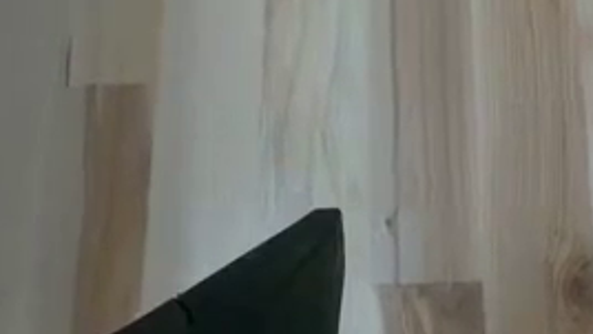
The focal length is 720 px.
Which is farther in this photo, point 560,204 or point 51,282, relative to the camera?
point 51,282

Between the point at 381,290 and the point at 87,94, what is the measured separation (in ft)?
0.488

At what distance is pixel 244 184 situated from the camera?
11.75 inches

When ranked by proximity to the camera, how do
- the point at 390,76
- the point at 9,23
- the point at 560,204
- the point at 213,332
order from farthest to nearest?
the point at 9,23 > the point at 390,76 > the point at 560,204 > the point at 213,332

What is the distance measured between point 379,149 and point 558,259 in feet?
0.272

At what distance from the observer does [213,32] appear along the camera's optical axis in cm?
31.5

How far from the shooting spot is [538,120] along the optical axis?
276 millimetres

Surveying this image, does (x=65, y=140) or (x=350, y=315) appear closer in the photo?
(x=350, y=315)

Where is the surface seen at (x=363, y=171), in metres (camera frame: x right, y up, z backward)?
(0.028, -0.002, -0.289)

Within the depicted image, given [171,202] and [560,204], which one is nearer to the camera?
[560,204]

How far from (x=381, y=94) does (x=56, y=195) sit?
0.452 ft

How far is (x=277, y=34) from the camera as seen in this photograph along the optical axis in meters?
0.308

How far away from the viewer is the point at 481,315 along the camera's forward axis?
10.55 inches

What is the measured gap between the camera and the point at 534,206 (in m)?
0.271

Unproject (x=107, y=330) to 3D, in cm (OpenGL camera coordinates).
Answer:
(-7.0, -6.2, -29.9)

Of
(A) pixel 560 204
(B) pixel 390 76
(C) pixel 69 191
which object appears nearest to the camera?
(A) pixel 560 204

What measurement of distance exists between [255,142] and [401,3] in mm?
84

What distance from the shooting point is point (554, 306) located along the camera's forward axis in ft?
0.861

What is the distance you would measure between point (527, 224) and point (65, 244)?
0.183 metres

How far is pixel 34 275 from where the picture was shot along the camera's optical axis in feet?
1.017

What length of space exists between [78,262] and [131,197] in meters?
0.032

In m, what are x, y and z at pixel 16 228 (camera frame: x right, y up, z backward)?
(-0.109, -0.024, -0.316)

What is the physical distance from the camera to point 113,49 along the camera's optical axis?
323mm
